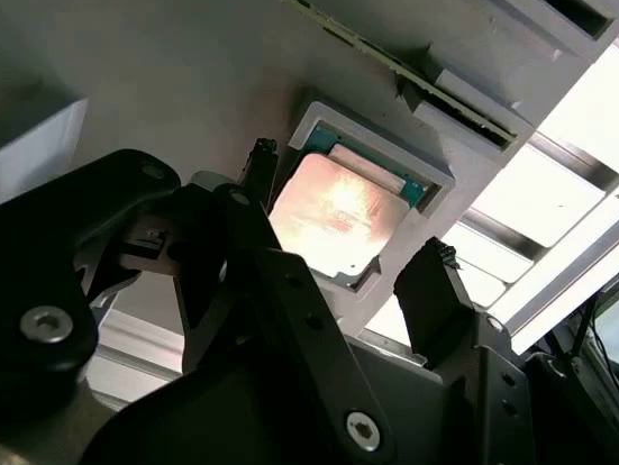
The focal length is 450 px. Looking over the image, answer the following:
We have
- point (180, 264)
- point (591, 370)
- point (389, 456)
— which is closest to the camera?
point (389, 456)

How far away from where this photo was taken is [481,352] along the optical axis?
9.8cm

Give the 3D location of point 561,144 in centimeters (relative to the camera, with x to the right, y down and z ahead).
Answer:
(9.4, -3.3, 16.6)

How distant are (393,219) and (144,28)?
103mm

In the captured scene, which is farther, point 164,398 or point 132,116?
point 132,116

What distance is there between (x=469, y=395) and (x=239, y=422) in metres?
0.047

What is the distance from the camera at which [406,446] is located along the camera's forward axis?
0.070 m

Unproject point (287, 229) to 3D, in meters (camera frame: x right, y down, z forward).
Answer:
(-0.008, -0.001, 0.164)

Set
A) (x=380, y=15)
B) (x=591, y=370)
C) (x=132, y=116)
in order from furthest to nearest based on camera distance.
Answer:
1. (x=591, y=370)
2. (x=132, y=116)
3. (x=380, y=15)

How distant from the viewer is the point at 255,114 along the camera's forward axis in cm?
15.6

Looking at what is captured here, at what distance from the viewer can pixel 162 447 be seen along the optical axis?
0.056 m

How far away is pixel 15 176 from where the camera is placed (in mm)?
133

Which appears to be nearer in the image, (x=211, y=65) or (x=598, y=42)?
(x=598, y=42)

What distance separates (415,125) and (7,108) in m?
0.144

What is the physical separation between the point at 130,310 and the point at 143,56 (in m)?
0.117

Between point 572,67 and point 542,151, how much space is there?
33 mm

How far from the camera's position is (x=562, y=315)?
0.211 meters

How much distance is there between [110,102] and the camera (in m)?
0.156

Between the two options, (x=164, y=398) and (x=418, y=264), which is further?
(x=418, y=264)

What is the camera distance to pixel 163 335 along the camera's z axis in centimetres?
22.6

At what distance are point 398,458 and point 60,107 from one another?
14.6cm

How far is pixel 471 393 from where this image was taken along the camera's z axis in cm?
8.6

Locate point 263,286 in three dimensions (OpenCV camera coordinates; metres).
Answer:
(-0.009, 0.010, 0.084)
